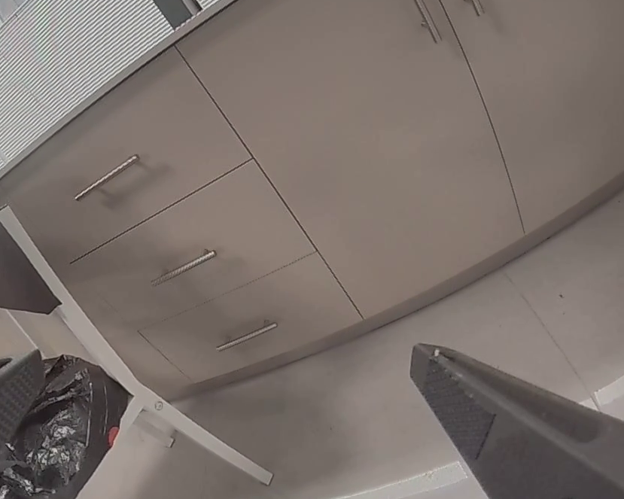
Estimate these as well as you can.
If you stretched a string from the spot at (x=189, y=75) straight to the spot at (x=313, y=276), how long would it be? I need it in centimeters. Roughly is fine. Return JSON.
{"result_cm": 44}

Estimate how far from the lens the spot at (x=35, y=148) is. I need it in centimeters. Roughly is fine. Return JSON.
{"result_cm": 55}

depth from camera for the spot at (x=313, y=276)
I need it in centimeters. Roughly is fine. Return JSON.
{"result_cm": 78}

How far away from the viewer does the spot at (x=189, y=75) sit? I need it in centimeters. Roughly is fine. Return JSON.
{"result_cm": 52}

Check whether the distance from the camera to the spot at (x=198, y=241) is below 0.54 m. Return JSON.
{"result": false}

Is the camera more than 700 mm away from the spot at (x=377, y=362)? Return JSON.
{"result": true}

